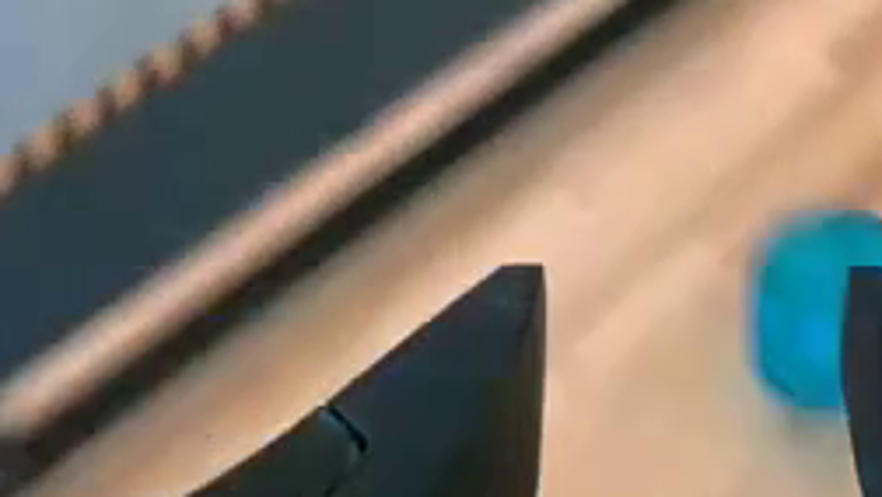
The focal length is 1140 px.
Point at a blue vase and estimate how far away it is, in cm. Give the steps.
Position in the image: (834, 239)
Edges: (766, 378), (878, 217)
Size in pixels = sqrt((878 - 766)**2 + (378 - 217)**2) = 196 px
True size ~ 8.0 cm
Depth = focal length * true size / size in pixels = 1140 * 8.0 / 196 = 46.5 cm
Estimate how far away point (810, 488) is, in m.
0.476
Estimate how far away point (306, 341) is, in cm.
50.4
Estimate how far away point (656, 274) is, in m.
0.522
